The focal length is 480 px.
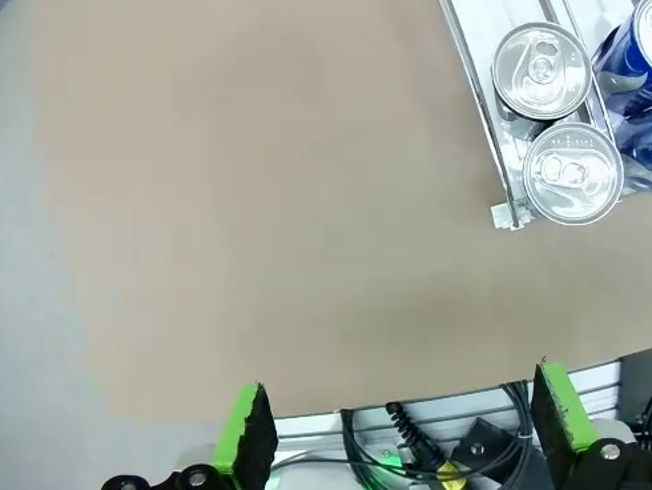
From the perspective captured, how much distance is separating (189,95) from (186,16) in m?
0.081

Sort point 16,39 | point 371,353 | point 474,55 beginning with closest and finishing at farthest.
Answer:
1. point 474,55
2. point 371,353
3. point 16,39

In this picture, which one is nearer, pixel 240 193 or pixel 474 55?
pixel 474 55

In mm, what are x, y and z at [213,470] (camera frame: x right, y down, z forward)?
(-27, 53, 104)

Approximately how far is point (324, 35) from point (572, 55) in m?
0.226

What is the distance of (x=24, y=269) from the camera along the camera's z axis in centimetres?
178.8

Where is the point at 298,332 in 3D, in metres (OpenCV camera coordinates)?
(-0.025, 0.078, 0.428)

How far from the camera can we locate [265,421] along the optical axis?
0.136 metres

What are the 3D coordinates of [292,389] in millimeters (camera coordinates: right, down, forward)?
(-33, 135, 440)

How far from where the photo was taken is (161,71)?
1.455ft

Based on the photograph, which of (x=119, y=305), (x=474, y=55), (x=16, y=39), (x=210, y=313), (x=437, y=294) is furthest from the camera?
(x=16, y=39)

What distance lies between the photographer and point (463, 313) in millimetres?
372

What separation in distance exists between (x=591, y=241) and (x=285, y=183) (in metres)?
0.254

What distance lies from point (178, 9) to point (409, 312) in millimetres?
362

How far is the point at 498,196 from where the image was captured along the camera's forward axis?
0.349m

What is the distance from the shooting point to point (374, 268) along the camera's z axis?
1.289 ft

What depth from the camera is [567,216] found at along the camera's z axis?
221 millimetres

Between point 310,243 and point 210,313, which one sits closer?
point 310,243

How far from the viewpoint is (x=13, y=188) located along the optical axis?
5.751ft

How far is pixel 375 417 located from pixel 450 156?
1.140 ft

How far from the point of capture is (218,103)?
16.68 inches

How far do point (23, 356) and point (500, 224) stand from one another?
7.318 feet

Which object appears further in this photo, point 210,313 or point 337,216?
point 210,313
